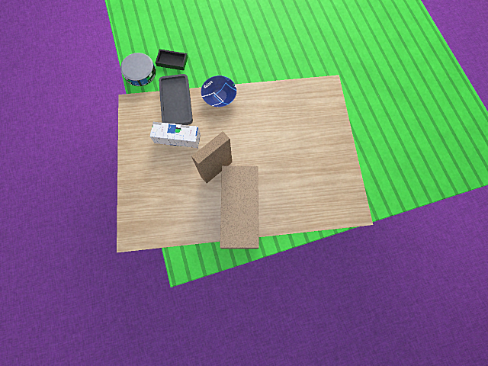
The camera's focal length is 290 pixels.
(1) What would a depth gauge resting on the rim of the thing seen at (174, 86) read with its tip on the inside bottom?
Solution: 8 mm
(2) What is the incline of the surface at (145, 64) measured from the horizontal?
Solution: 0 degrees
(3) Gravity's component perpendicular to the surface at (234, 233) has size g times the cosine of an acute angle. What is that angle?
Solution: 0 degrees
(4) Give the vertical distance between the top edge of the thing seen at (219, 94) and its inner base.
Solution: 21 mm
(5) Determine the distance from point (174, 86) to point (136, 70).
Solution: 100 mm
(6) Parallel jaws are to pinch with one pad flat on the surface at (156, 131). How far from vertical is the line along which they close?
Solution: 0 degrees
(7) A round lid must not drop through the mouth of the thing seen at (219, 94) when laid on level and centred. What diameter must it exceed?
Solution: 89 mm
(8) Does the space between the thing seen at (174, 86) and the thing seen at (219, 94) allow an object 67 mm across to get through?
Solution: No
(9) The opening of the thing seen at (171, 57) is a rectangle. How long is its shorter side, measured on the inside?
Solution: 36 mm
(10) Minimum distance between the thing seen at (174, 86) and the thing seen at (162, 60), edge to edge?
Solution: 22 mm
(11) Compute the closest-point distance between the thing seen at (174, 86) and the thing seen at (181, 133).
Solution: 7 mm
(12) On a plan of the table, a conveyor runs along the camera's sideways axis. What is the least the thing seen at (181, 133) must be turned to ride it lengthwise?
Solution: 7 degrees
